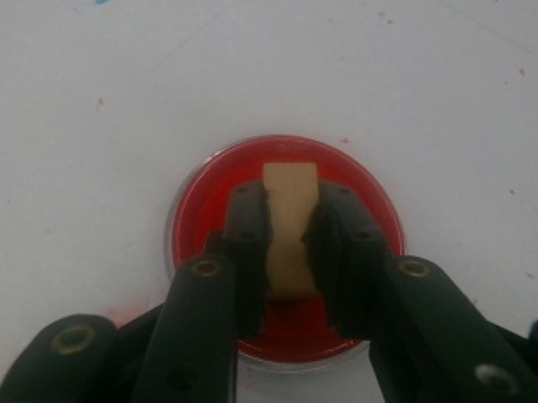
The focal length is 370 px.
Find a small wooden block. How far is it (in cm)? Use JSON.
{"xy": [288, 178], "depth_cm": 9.9}
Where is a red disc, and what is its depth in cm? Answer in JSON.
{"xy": [298, 340], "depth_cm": 10.5}
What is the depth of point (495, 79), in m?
0.178
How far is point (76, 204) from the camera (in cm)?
13.0
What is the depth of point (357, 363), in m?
0.119
